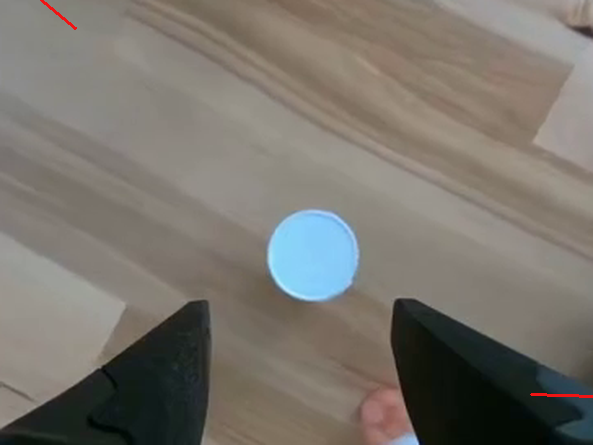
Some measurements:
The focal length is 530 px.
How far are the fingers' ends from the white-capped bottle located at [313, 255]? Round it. 4 cm.
